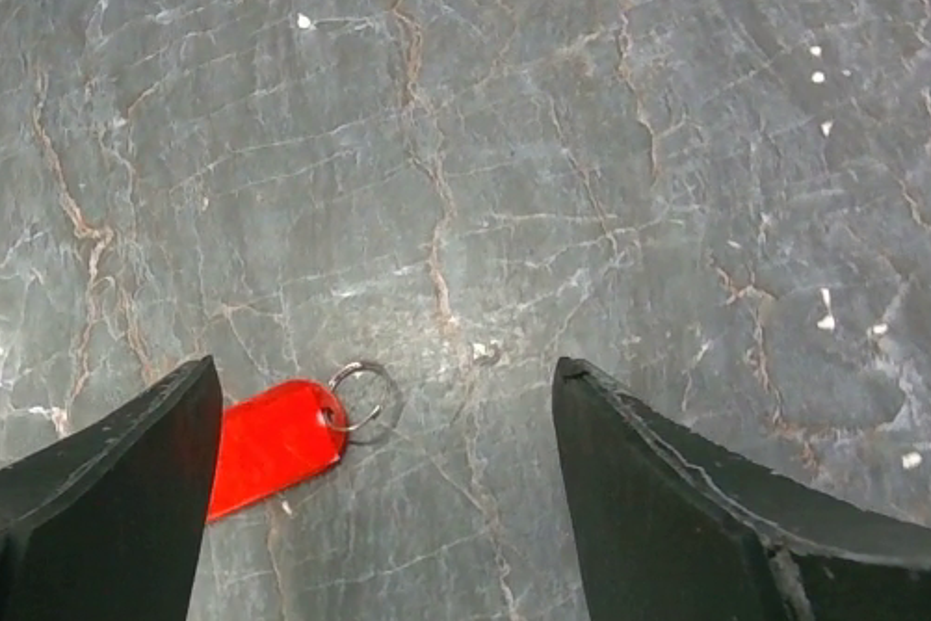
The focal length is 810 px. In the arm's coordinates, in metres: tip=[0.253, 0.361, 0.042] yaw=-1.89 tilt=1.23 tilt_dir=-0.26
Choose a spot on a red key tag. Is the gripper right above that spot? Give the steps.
Red key tag: pixel (285, 430)
Going straight down, the gripper lands at: (408, 410)
Gap right in the image ≈ -0.028 m
Gap up in the image ≈ -0.005 m
Image right, in the arm's axes = (cos(yaw), sin(yaw)) = (cos(-1.89), sin(-1.89)) = (-0.314, -0.949)
Image up, in the arm's axes = (-sin(yaw), cos(yaw)) = (0.949, -0.314)
Move = gap right × image right + gap up × image up = -0.028 × (-0.314, -0.949) + (-0.005) × (0.949, -0.314) = (0.004, 0.028) m
Goal = tip + move = (0.253, 0.361) + (0.004, 0.028) = (0.257, 0.389) m
Length of the move = √(0.004² + 0.028²) = 0.028 m
Lined up (within 0.02 m)? 0.028 ≥ 0.02, so no
